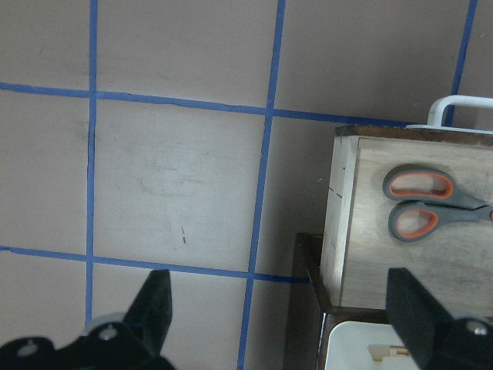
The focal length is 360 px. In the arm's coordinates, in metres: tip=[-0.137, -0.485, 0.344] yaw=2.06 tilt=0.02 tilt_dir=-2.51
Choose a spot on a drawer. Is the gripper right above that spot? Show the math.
Drawer: at (362, 216)
Spot straight below the gripper: (267, 165)
Offset right in the picture ≈ 0.097 m
Offset up in the picture ≈ -0.038 m
Picture right, in the arm's axes = (cos(yaw), sin(yaw)) = (cos(2.06), sin(2.06)) = (-0.470, 0.883)
Picture up, in the arm's axes = (-sin(yaw), cos(yaw)) = (-0.883, -0.470)
Move = offset right × picture right + offset up × picture up = 0.097 × (-0.470, 0.883) + (-0.038) × (-0.883, -0.470) = (-0.012, 0.104) m
Target = tip + move = (-0.137, -0.485) + (-0.012, 0.104) = (-0.149, -0.381) m
Length of the move = √((-0.012)² + 0.104²) = 0.105 m
Lined up (within 0.02 m)? 0.105 ≥ 0.02, so no
